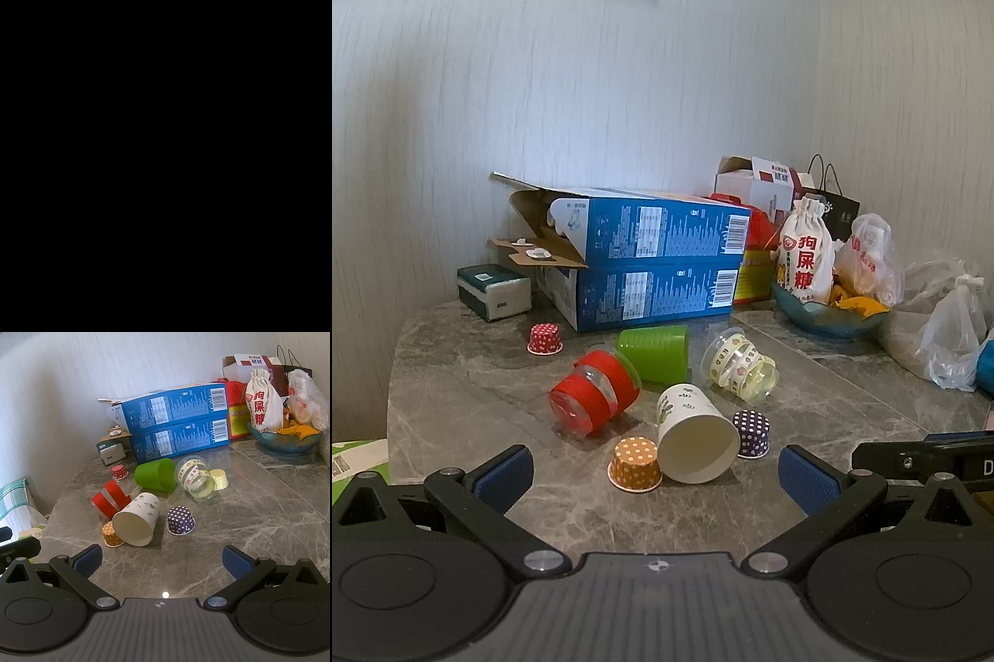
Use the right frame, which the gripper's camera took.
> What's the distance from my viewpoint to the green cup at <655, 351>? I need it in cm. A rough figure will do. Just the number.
43
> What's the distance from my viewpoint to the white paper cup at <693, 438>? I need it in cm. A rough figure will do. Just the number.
30
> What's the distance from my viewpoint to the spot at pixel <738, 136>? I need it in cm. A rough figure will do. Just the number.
90
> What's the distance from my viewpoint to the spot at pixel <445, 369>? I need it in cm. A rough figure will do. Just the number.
44
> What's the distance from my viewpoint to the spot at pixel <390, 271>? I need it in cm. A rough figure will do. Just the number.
57
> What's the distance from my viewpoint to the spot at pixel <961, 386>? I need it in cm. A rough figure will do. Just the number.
52
